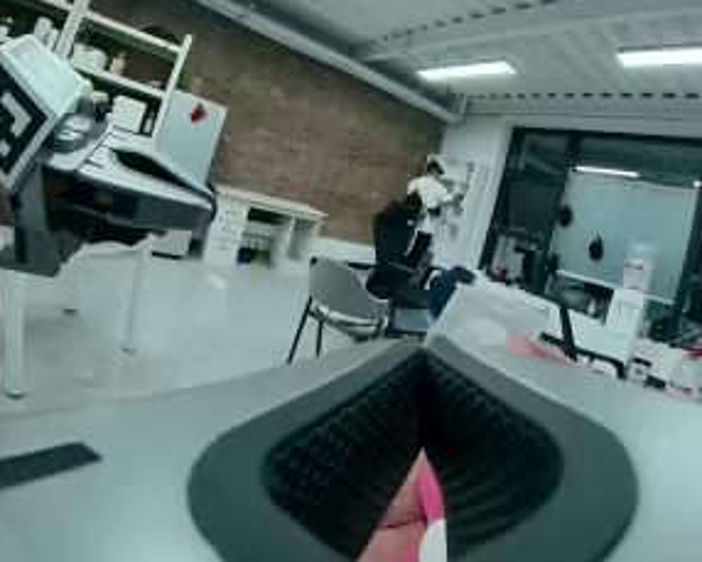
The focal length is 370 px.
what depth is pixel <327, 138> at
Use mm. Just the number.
4445
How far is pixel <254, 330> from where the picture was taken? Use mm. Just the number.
2757
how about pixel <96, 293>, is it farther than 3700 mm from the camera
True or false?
false
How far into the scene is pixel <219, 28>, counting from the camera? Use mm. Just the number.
3379
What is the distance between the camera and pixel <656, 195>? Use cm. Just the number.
305.2
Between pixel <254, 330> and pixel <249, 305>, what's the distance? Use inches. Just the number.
16.6
